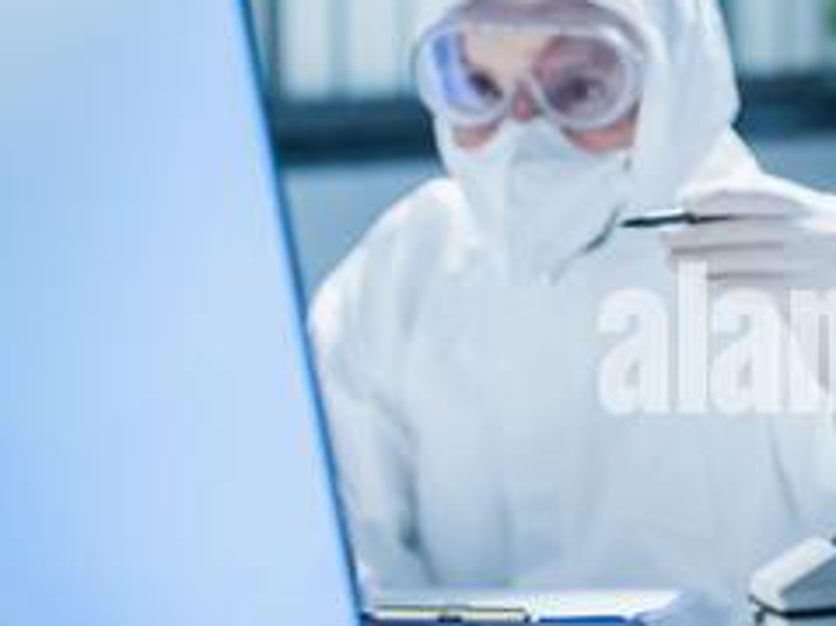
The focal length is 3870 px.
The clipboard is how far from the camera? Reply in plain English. Looking through the camera, the clipboard is about 2.83 meters away.
